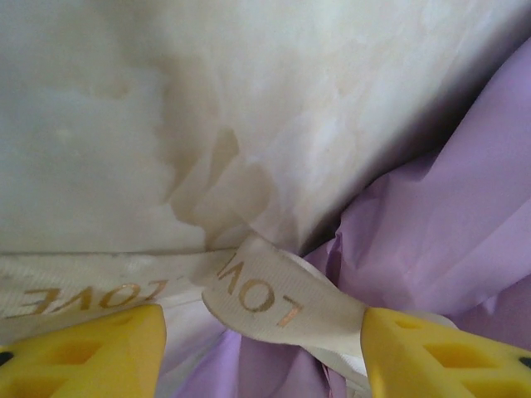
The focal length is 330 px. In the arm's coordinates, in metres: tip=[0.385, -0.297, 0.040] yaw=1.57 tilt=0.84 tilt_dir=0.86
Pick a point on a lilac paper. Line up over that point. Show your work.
Lilac paper: pixel (448, 232)
Spot straight below the gripper: (261, 319)
Gap right in the image ~ 0.069 m
Gap up in the image ~ -0.003 m
Image right, in the arm's axes = (cos(yaw), sin(yaw)) = (cos(1.57), sin(1.57)) = (0.001, 1.000)
Image up, in the arm's axes = (-sin(yaw), cos(yaw)) = (-1.000, 0.001)
Move = gap right * image right + gap up * image up = 0.069 * (0.001, 1.000) + (-0.003) * (-1.000, 0.001) = (0.003, 0.069) m
Target = tip + move = (0.385, -0.297) + (0.003, 0.069) = (0.388, -0.228) m
Length of the move = sqrt(0.003**2 + 0.069**2) = 0.069 m
Already lined up (within 0.02 m)? 0.069 >= 0.02, so no
